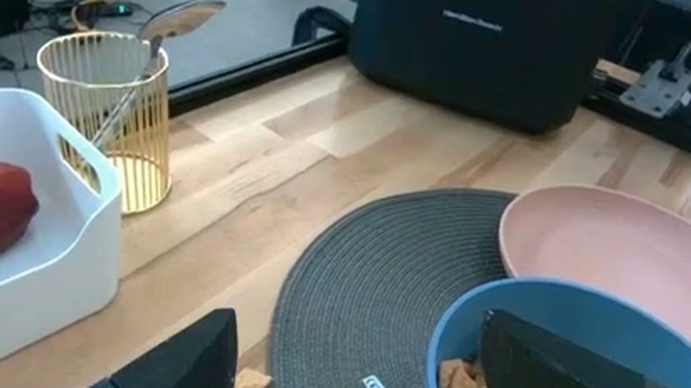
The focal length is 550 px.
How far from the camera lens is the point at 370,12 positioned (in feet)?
1.888

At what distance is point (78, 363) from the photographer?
279 mm

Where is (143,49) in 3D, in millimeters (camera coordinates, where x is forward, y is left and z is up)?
(353, 131, 93)

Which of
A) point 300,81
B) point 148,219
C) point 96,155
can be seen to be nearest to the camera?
point 96,155

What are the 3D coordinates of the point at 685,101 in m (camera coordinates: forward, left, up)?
(0.651, -0.385, 0.104)

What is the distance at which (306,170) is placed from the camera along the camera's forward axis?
0.461 metres

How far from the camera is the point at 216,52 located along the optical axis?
2.507 meters

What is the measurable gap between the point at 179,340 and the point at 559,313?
25.6cm

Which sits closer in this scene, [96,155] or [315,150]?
[96,155]

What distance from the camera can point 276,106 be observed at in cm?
53.6

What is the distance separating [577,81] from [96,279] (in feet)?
1.515

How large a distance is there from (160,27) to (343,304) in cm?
19.6

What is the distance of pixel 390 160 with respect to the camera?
1.626 ft

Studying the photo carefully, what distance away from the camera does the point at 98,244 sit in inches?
10.91

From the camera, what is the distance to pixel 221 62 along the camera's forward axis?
243.4cm

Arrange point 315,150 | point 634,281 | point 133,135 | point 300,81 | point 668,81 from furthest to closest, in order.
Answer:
point 668,81 > point 300,81 > point 315,150 > point 634,281 > point 133,135

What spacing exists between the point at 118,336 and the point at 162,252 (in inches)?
2.85

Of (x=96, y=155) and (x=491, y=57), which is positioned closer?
(x=96, y=155)

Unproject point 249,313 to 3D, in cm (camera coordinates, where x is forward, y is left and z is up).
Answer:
(32.9, 5.9, -7.4)

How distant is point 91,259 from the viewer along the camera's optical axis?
0.277m

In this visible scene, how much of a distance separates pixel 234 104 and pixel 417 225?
22.1 centimetres

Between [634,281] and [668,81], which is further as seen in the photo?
[668,81]

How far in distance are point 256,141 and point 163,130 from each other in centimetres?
11.8
